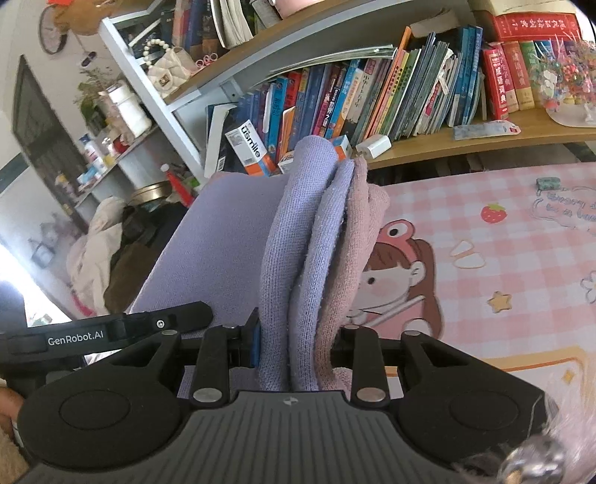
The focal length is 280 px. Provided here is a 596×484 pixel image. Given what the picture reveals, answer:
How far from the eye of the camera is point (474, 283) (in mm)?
247

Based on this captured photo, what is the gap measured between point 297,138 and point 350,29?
30.1 centimetres

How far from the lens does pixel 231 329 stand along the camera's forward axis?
3.74 inches

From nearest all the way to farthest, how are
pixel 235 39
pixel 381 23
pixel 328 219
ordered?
pixel 328 219, pixel 235 39, pixel 381 23

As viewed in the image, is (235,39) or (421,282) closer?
(421,282)

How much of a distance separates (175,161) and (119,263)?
419 millimetres

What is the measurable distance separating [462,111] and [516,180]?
16.4 centimetres

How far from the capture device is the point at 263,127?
555 mm

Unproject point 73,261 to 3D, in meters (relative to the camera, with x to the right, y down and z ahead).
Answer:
(-1.023, 0.054, 1.030)

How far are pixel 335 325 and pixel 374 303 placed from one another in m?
0.214

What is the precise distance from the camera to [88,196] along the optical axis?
3.932 ft

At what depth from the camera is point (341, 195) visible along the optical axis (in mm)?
109

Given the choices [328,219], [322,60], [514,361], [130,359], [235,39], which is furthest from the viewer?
[322,60]

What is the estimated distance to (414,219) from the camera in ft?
1.189

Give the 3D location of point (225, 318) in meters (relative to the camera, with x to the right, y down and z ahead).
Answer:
(-0.037, 0.040, 0.156)

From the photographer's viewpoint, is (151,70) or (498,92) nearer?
(498,92)

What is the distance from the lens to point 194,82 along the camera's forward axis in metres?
0.455

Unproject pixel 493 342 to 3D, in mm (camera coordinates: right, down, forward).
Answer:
(185, 84, 193)

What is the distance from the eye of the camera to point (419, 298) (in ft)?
0.891

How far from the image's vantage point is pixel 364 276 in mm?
333

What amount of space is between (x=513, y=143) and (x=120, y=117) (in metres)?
0.818

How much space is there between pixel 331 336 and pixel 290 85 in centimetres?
51.2

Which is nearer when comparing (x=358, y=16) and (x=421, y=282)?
(x=421, y=282)
